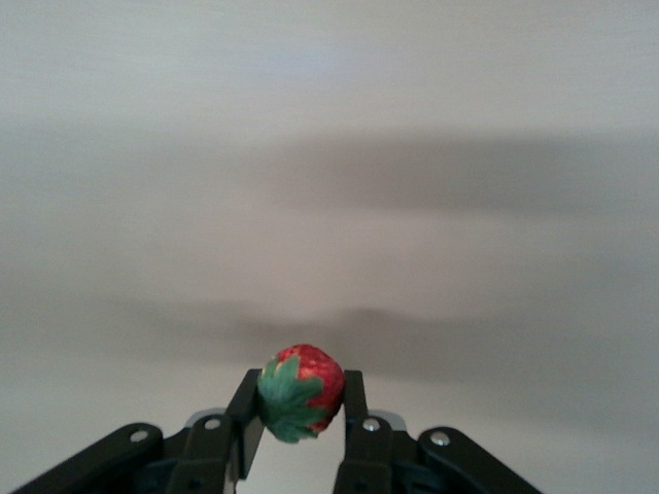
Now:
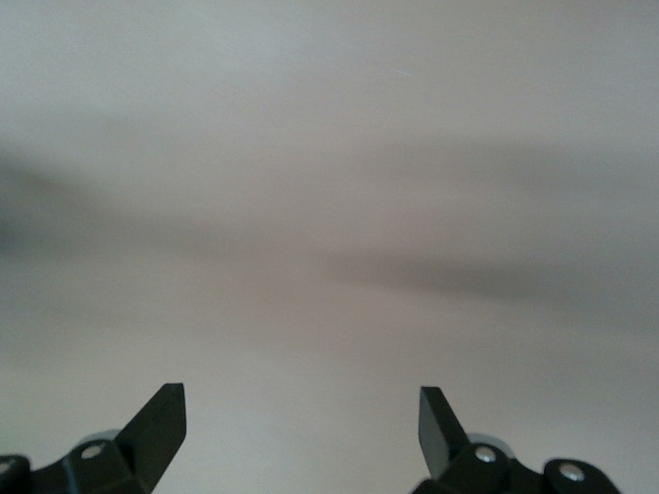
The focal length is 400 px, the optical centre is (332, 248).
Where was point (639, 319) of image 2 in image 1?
out of view
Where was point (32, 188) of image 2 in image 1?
out of view
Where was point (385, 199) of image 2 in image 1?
[368, 183]
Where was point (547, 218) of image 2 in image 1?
out of view
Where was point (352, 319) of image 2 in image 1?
hidden
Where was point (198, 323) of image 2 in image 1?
[41, 433]
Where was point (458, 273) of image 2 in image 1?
[519, 324]
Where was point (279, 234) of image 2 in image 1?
[163, 265]
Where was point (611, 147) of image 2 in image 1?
out of view
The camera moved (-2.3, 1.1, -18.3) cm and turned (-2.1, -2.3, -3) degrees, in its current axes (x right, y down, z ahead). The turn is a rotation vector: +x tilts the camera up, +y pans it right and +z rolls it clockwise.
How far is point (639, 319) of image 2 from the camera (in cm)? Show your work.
Match in image 1: out of view, so can't triangulate
Depth ≈ 36.1 cm
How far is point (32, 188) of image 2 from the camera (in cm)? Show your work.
Match in image 1: out of view, so can't triangulate
Depth ≈ 39.2 cm
